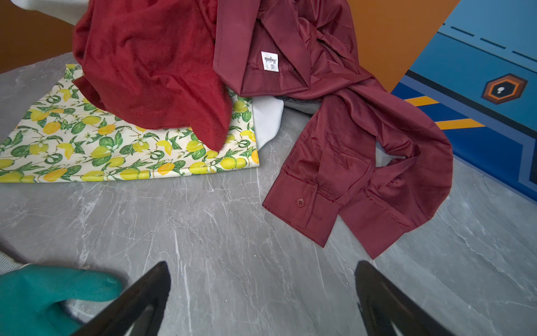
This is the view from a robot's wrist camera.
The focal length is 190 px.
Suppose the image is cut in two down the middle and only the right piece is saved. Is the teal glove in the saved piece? No.
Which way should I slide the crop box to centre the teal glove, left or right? Left.
